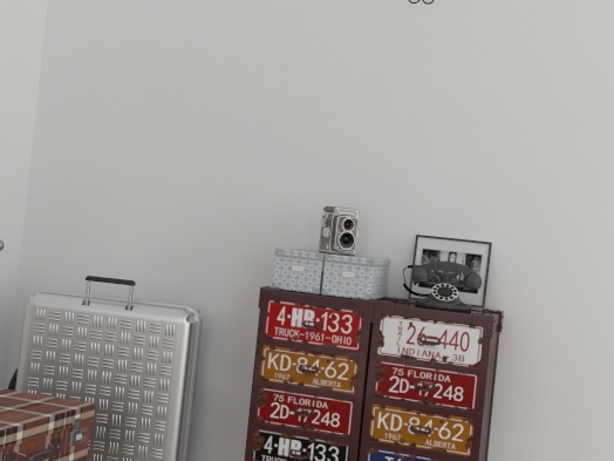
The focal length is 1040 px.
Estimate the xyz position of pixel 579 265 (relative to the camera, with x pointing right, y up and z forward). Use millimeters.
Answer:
(881, -113, 3364)

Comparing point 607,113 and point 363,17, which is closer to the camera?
point 607,113

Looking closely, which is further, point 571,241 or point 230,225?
point 230,225

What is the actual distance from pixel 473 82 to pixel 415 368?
981mm

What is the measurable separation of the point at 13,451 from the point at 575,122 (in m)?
1.99

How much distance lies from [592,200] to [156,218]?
5.04ft

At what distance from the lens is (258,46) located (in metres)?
3.70

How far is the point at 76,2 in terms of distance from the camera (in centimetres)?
391

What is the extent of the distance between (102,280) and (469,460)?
134 centimetres

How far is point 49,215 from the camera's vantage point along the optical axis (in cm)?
392

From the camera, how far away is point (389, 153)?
355cm

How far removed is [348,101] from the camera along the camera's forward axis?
11.8ft

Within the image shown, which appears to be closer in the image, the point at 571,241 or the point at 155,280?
the point at 571,241

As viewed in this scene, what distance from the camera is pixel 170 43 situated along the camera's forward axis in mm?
3795

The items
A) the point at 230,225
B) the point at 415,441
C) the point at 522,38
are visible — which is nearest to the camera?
the point at 415,441

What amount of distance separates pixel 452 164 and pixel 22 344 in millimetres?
1583

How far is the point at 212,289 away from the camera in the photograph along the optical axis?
3727mm

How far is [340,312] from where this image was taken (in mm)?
3299

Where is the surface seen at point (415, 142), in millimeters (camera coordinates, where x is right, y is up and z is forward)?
(369, 300, 3527)

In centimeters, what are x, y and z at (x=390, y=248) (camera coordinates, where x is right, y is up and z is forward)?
(29, -6, 354)

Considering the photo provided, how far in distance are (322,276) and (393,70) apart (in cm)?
76

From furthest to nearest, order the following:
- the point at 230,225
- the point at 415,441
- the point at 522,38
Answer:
1. the point at 230,225
2. the point at 522,38
3. the point at 415,441

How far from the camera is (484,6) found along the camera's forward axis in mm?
3468
